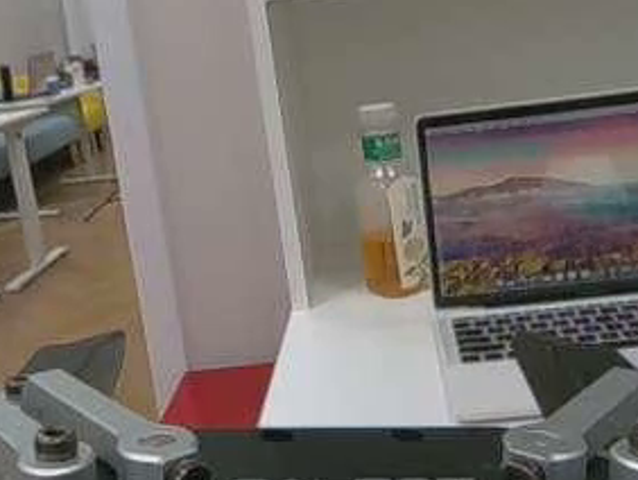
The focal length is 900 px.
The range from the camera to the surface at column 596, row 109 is 741 millimetres.
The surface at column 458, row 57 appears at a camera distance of 1075 millimetres.
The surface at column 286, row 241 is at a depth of 900 millimetres.
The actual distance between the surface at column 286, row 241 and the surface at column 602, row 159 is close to 314 millimetres.
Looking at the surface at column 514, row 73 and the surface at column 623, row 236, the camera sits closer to the surface at column 623, row 236.
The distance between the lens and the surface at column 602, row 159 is 767 millimetres.
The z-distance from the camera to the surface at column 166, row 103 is 1123 millimetres.
